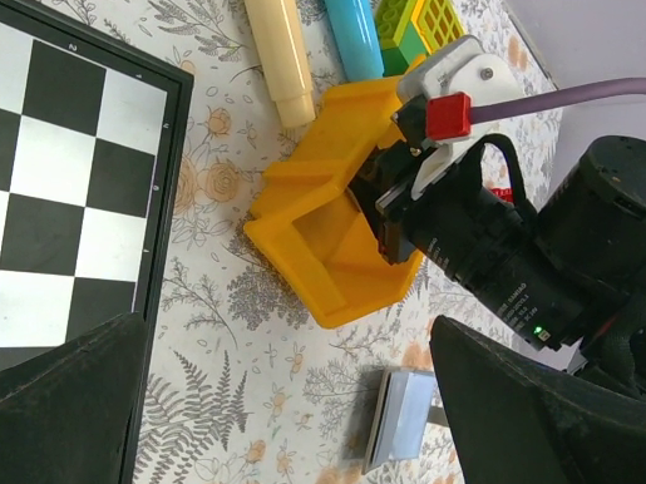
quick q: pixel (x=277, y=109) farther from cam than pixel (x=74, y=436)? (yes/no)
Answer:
yes
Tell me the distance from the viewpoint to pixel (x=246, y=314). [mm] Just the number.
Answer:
360
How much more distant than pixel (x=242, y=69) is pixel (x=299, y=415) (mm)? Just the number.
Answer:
79
